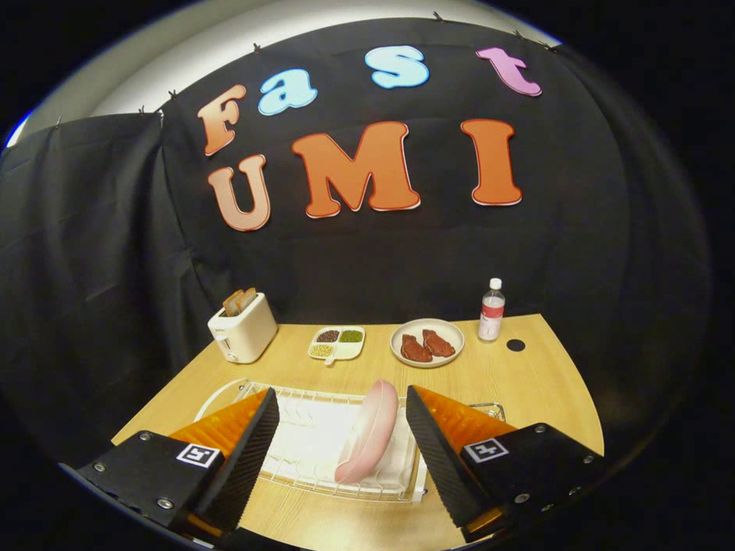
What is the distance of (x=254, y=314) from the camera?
2.047 feet

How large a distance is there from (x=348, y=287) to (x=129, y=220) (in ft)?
2.940

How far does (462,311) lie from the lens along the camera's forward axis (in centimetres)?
76.2

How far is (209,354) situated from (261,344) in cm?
19.2

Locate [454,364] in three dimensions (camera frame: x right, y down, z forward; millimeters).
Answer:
(205, 230, 535)

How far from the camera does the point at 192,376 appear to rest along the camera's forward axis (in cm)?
53.5

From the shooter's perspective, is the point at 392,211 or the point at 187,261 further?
the point at 187,261

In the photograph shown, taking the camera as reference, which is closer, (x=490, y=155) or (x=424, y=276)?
(x=490, y=155)

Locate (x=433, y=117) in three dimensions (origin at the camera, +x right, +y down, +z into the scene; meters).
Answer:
(0.189, -0.480, 0.542)

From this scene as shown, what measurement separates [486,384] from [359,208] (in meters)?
0.599

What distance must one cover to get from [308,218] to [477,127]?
0.586 metres

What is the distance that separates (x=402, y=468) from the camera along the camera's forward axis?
0.283m

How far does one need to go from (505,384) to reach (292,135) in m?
0.915

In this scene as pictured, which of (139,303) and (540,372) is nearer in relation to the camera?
(540,372)

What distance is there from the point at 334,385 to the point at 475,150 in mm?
745

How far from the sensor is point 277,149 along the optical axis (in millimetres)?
659

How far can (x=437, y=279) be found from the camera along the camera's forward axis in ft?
2.424

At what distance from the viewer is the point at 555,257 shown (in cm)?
62.1

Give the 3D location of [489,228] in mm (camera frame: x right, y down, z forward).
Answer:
(340, -149, 643)

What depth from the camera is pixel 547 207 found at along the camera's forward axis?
571mm

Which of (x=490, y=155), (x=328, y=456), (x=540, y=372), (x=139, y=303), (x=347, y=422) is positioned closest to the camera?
(x=328, y=456)

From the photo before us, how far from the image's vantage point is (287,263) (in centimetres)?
82.5

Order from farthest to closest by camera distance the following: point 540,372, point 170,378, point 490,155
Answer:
point 170,378 → point 490,155 → point 540,372
